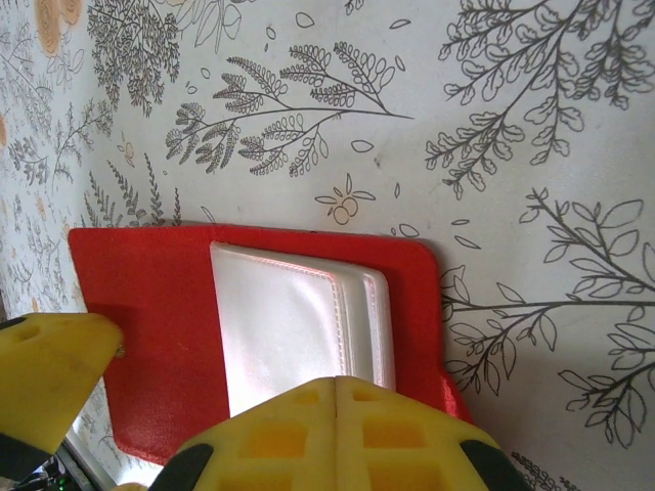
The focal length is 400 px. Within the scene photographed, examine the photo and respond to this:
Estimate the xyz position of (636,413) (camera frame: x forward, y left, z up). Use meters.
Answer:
(0.069, -0.053, -0.029)

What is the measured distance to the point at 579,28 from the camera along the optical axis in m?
0.065

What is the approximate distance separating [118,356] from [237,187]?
0.115 m

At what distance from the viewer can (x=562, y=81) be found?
68 mm

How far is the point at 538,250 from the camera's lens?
0.245ft

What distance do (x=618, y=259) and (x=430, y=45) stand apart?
0.054 m

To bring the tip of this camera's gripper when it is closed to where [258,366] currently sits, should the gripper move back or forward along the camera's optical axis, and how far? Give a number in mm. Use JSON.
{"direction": "forward", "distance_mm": 34}

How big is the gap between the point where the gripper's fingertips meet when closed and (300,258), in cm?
3.8

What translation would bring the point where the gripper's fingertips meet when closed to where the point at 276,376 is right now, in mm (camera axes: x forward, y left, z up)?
(29, 18, -5)

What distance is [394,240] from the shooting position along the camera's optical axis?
0.093 meters

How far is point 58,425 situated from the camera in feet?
0.531

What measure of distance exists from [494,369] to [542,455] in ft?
0.062

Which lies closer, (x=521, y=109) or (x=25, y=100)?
(x=521, y=109)

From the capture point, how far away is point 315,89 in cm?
10.4

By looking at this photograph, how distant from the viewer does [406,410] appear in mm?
73

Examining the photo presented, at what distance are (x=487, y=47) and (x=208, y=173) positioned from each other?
102 millimetres

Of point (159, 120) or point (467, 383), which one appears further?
point (159, 120)

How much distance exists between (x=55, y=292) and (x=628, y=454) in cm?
37.0

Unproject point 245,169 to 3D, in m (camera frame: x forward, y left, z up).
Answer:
(0.129, 0.028, 0.025)

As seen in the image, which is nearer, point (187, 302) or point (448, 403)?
point (448, 403)

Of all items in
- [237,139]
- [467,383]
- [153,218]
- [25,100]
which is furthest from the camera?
[25,100]

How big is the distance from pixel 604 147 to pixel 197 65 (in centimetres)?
12.5

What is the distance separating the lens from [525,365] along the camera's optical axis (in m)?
0.080

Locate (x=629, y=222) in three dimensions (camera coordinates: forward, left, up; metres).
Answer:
(0.065, -0.049, 0.004)

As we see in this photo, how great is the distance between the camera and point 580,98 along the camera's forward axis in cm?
6.6

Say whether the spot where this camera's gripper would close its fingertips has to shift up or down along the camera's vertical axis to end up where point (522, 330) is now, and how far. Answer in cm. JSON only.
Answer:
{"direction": "up", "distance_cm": 1.8}

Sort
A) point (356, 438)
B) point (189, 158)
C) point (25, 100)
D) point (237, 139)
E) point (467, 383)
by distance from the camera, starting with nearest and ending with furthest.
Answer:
point (356, 438) → point (467, 383) → point (237, 139) → point (189, 158) → point (25, 100)
